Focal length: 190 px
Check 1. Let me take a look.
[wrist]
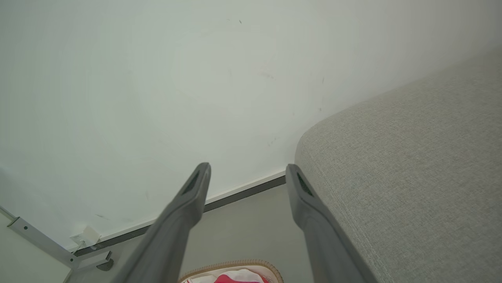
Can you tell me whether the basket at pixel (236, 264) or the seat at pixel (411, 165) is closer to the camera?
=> seat
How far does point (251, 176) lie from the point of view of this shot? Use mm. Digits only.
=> 785
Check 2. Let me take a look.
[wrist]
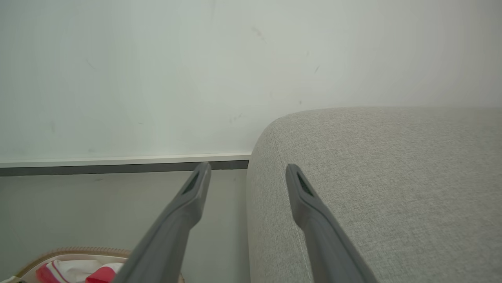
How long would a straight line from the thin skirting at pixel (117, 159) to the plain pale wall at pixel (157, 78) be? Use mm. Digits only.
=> 324
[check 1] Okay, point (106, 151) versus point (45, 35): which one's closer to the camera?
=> point (45, 35)
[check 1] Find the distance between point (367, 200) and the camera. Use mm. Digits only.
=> 237
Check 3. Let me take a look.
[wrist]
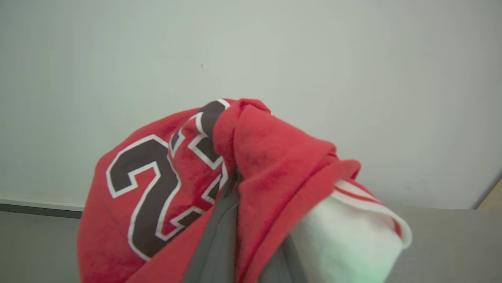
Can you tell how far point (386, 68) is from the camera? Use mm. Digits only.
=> 542
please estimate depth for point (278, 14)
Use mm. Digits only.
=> 470
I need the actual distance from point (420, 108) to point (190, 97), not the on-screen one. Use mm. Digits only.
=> 733
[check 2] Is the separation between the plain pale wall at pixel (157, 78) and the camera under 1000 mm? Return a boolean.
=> true
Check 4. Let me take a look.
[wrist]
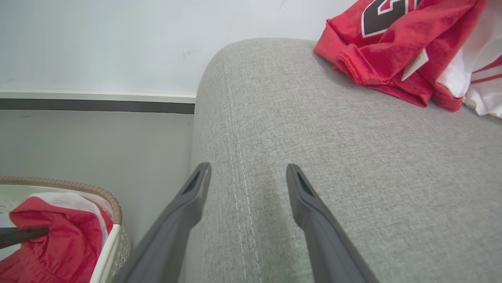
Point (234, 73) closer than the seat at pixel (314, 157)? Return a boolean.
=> false
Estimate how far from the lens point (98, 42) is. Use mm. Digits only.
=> 454
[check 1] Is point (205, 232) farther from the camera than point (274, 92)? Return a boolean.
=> true
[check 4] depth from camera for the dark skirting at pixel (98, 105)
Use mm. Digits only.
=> 570
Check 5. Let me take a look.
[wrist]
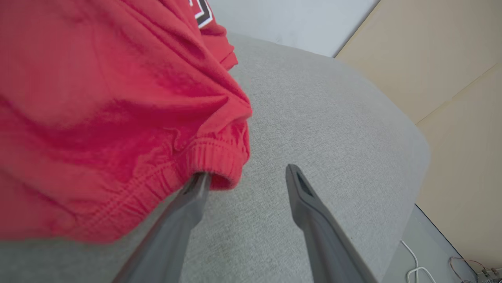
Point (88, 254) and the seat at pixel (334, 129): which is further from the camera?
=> seat at pixel (334, 129)
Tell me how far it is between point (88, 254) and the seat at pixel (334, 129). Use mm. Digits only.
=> 279
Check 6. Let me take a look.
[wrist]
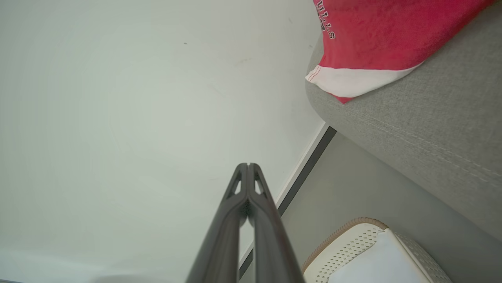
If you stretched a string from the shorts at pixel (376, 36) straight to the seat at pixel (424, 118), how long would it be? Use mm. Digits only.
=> 87
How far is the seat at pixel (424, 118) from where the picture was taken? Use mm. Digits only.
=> 155
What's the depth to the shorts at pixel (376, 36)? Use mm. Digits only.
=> 172
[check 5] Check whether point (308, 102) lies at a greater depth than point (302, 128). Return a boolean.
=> true
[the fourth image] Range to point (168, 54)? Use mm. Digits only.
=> 505
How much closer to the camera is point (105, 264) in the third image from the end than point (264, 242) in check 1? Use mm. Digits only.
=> 404
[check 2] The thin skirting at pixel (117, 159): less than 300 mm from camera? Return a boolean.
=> false
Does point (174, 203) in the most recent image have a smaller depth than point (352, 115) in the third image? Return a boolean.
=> false
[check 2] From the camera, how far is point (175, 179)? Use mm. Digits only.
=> 661
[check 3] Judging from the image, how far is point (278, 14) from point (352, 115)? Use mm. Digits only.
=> 362
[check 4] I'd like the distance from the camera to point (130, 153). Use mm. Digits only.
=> 516
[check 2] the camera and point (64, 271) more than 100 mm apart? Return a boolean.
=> true
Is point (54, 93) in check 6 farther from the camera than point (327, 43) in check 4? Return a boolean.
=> true
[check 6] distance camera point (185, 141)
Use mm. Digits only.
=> 652
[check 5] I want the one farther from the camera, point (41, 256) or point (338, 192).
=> point (338, 192)
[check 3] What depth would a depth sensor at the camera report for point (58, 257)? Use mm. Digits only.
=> 571
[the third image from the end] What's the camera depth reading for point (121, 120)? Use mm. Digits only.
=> 584
